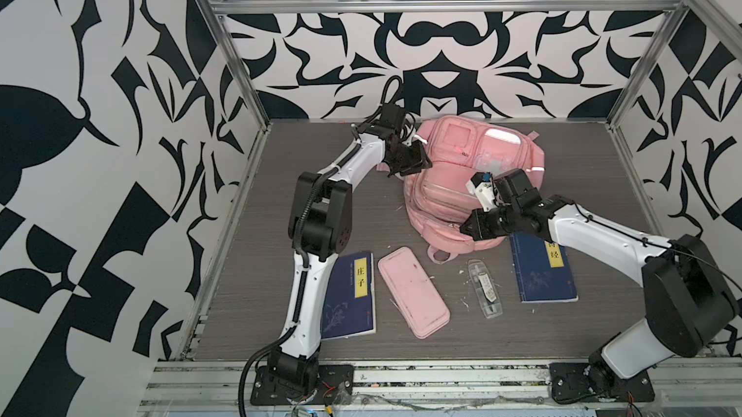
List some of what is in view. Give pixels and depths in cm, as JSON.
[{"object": "pink pencil case", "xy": [401, 270], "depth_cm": 89.3}, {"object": "aluminium frame rail front", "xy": [171, 382], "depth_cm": 76.7}, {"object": "clear plastic eraser case", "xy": [487, 292], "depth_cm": 86.5}]
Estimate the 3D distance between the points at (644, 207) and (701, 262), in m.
0.697
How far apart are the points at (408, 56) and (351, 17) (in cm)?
19.5
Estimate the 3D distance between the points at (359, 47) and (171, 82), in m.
0.479
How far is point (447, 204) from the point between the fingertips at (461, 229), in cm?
10.1
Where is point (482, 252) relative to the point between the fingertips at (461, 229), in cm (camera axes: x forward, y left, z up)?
4.9, -5.7, -6.8
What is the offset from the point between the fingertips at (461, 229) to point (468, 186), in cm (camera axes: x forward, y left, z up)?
-3.0, -1.1, 10.2
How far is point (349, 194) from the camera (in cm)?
62.0
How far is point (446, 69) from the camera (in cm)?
114.0
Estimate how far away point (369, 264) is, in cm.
89.4
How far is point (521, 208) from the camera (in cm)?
70.4
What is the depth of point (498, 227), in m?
0.769
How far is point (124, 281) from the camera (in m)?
0.703
